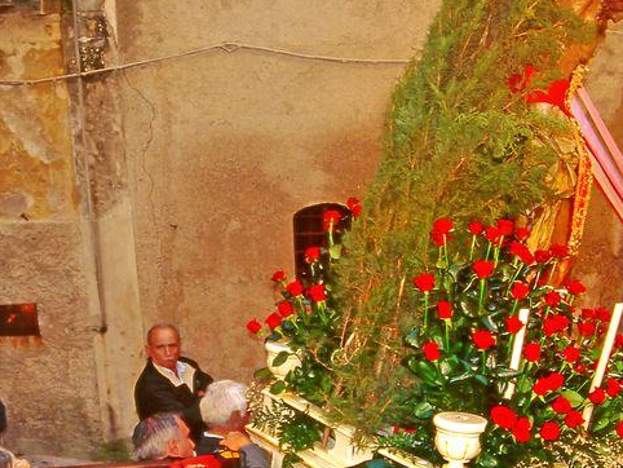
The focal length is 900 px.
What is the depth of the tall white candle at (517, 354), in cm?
311.1
